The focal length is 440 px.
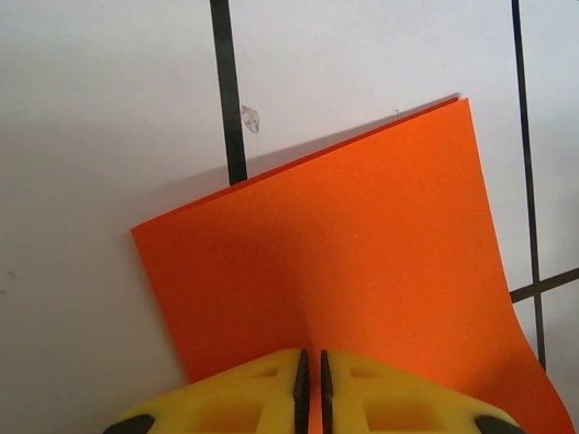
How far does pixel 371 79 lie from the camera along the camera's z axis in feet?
0.34

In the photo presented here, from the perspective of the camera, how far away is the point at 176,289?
0.08 metres

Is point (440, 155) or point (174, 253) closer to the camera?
point (174, 253)

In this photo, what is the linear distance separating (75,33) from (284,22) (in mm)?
42

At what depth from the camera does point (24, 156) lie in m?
0.07

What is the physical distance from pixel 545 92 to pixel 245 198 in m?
0.12

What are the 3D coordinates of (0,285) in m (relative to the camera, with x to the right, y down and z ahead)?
(-0.045, 0.011, 0.070)

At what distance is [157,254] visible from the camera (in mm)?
80

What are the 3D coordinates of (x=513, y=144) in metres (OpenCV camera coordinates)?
(0.070, -0.023, 0.133)

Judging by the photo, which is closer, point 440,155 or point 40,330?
point 40,330

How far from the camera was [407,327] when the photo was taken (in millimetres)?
110

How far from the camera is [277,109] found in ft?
0.30

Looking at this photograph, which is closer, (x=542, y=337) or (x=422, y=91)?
(x=422, y=91)

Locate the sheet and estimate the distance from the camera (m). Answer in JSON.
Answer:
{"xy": [354, 242], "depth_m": 0.101}

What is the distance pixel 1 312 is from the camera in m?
0.07

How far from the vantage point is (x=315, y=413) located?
9.7cm

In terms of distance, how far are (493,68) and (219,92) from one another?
8.9cm

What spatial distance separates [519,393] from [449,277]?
50 millimetres
